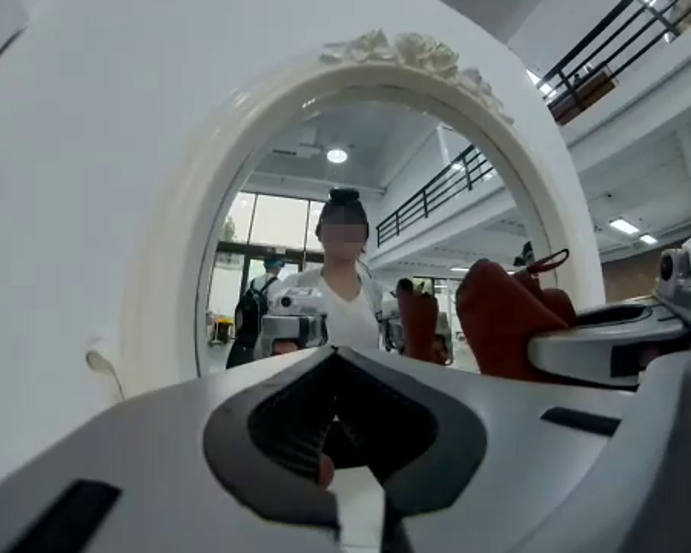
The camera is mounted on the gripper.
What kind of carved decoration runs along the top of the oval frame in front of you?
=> Flowers
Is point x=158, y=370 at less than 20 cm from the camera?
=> Yes.
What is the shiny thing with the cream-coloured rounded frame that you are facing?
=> A mirror
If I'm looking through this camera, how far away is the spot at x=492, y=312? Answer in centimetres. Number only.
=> 15.3
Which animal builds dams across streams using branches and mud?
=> Beavers build dams across streams using branches and mud.
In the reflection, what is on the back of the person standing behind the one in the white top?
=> A dark backpack is on that person's back.
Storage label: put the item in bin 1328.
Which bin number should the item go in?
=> Bin 1328
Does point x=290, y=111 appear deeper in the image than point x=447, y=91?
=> No.
